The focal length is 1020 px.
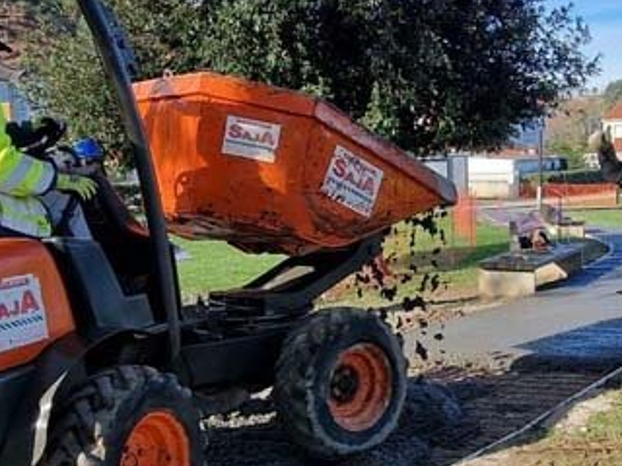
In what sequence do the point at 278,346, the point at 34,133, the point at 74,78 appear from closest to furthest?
the point at 34,133 < the point at 278,346 < the point at 74,78

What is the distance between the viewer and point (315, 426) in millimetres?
5311

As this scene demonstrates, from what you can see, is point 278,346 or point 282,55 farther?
point 282,55

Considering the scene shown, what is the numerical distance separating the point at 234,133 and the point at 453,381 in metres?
3.33

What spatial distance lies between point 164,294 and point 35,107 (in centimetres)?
924

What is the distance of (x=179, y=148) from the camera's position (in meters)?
5.22

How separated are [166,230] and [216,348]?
75 cm

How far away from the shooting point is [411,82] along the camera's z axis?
951 cm

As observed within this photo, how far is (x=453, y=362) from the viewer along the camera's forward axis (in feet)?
27.6

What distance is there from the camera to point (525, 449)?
218 inches

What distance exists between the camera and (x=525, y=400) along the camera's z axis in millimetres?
6971

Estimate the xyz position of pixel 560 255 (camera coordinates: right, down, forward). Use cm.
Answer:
(325, 29, 1320)

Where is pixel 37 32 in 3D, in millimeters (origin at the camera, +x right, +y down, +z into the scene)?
(-3500, -2571, 13525)

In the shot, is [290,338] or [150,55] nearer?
[290,338]

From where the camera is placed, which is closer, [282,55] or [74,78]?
[282,55]

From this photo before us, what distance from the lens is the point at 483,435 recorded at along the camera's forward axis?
6.17m

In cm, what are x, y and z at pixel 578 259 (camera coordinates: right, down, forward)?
(366, 36, 1388)

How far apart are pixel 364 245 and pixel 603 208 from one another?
92.5 feet

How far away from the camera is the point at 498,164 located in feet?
168

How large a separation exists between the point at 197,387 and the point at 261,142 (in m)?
1.29

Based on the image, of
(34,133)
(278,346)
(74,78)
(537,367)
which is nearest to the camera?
(34,133)

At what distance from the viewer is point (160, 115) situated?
5295mm

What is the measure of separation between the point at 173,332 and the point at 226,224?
78 centimetres
